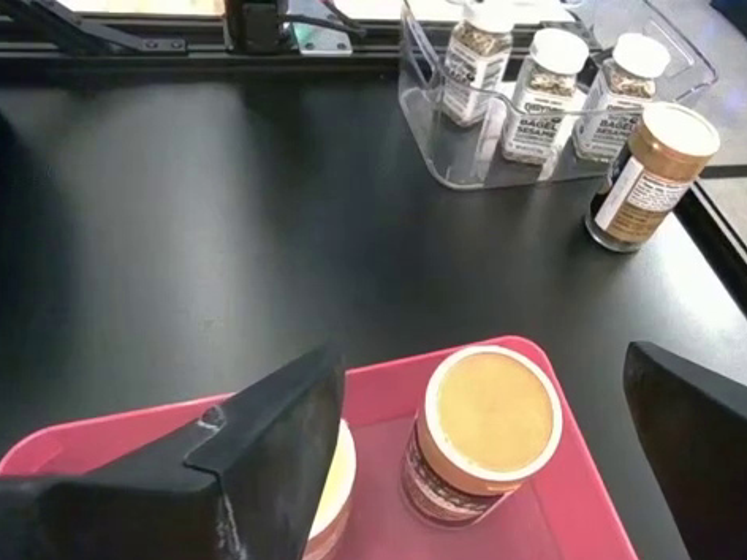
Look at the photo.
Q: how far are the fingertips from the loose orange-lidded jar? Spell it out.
Thirty-one centimetres

